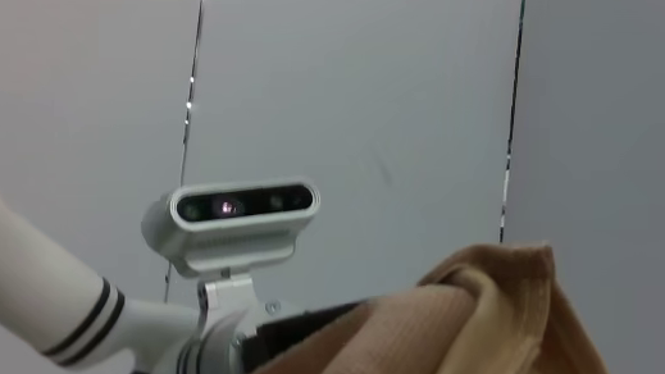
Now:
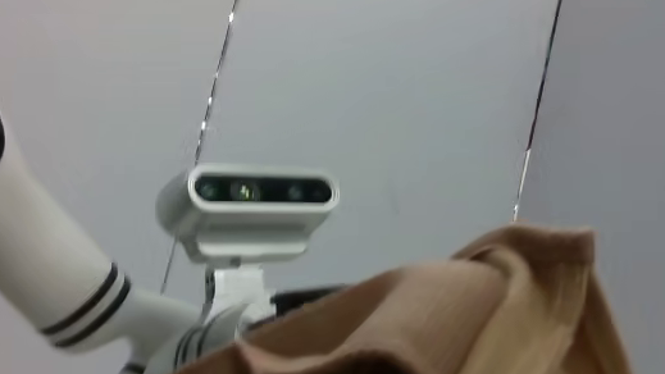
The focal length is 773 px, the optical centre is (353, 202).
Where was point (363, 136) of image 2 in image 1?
[344, 115]
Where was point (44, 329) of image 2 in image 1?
[45, 351]
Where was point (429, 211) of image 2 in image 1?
[417, 183]
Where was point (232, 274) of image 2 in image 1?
[223, 286]
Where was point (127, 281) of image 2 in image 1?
[121, 295]
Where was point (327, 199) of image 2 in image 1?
[308, 204]
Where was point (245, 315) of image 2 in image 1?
[238, 330]
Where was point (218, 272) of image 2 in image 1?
[209, 286]
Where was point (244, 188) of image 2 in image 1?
[225, 205]
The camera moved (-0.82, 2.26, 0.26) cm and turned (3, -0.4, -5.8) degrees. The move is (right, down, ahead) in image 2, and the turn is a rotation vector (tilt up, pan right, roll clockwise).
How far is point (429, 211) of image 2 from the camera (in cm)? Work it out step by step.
Same point in image 1: (417, 183)
Lens distortion: small
Without the rotation = (417, 183) rotated by (-3, 0.4, 5.8) degrees = (422, 230)
Disparity in y = 230 − 211 = 19 px
Pixels from centre = 230 − 202 = 28 px
Depth = (focal length × move down − pixels from centre × move ahead) ÷ disparity = (773 × 2.26 − 28 × 0.26) ÷ 19 = (1746.98 − 7.28) ÷ 19 = 1739.7 ÷ 19 = 91.6 cm
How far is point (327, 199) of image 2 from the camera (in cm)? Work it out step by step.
Same point in image 1: (308, 204)
Lens distortion: small
Without the rotation = (308, 204) rotated by (-3, 0.4, 5.8) degrees = (311, 240)
Disparity in y = 240 − 199 = 41 px
Pixels from centre = 240 − 202 = 38 px
Depth = (focal length × move down − pixels from centre × move ahead) ÷ disparity = (773 × 2.26 − 38 × 0.26) ÷ 41 = (1746.98 − 9.88) ÷ 41 = 1737.1 ÷ 41 = 42.4 cm
